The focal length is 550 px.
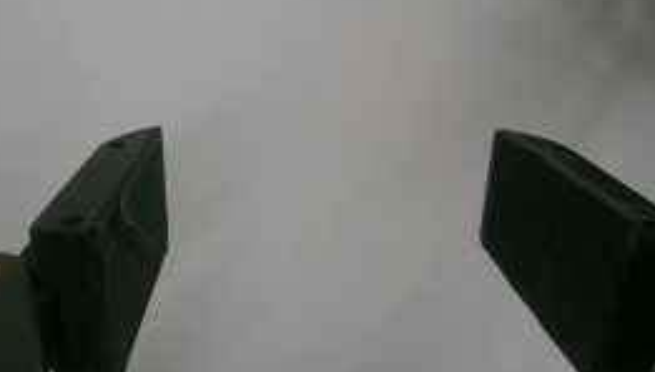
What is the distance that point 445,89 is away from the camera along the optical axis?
0.840 ft

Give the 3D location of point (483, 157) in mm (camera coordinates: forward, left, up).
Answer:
(248, -67, 13)

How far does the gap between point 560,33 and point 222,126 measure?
0.732ft

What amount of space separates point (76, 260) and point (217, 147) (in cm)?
12.2

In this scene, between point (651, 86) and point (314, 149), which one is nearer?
point (314, 149)

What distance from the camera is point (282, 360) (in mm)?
167

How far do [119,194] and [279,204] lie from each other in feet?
0.37

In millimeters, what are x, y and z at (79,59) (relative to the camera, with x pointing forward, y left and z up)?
(178, 86, 44)

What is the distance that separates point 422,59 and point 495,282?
0.11 m

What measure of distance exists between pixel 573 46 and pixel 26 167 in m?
0.29

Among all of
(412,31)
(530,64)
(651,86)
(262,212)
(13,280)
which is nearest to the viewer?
(13,280)

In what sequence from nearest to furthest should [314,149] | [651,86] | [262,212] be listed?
[262,212] < [314,149] < [651,86]

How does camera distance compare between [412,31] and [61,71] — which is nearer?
[61,71]

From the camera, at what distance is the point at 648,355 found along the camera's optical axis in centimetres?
8.1

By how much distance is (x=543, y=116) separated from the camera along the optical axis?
11.01 inches

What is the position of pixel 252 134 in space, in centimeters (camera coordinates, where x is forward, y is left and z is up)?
(19.8, 2.8, 1.9)

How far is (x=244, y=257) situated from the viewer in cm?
17.6

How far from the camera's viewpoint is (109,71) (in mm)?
181

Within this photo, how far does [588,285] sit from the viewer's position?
0.274 feet

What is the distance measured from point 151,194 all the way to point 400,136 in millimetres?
150

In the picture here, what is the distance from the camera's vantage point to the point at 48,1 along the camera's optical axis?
18.2cm

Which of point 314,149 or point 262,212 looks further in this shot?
point 314,149

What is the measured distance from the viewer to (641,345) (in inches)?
3.17
